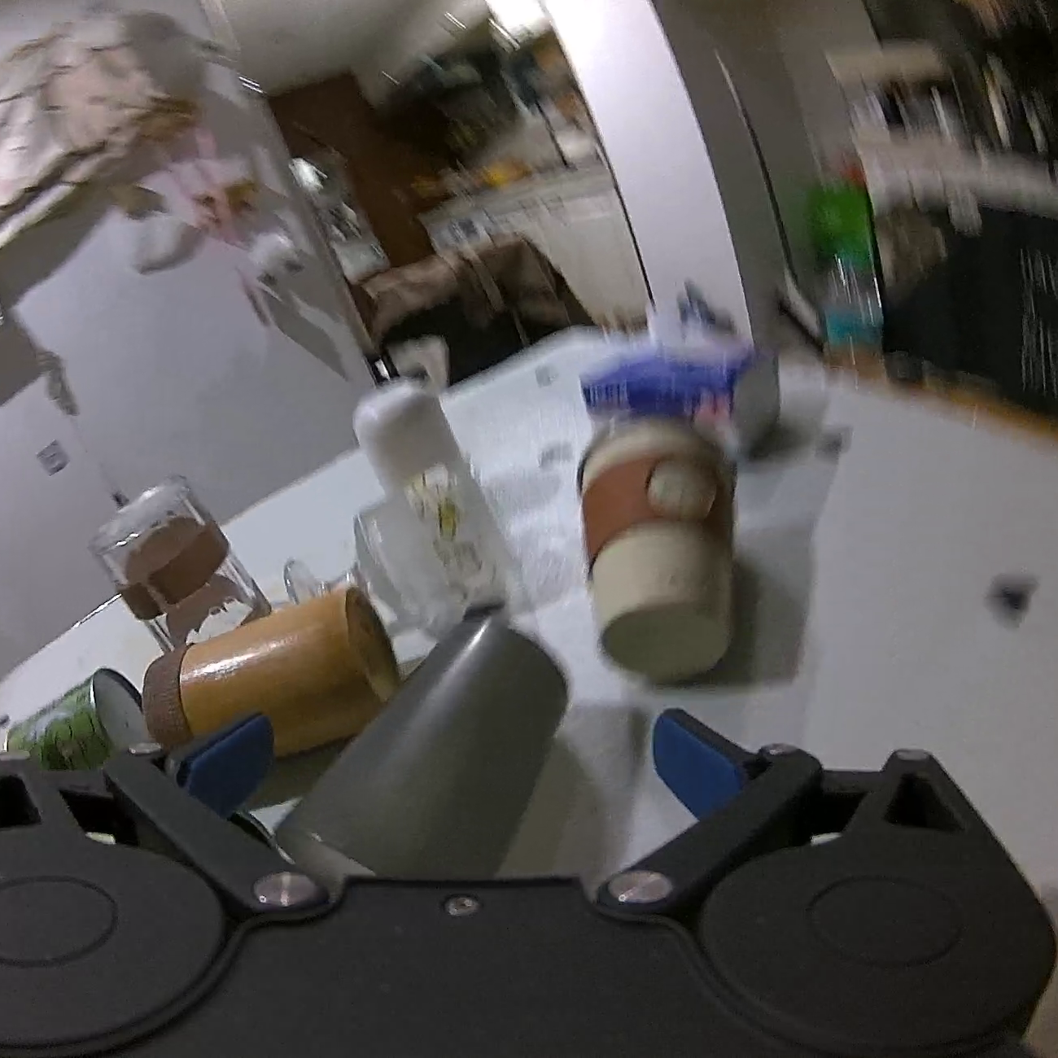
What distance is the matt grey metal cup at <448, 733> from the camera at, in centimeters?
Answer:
around 19.0 cm
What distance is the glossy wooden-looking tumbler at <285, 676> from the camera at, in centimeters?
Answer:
around 25.9 cm
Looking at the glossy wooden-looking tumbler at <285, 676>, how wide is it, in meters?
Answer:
around 0.068 m
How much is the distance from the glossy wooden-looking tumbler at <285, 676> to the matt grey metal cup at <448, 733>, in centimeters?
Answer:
around 10.2 cm
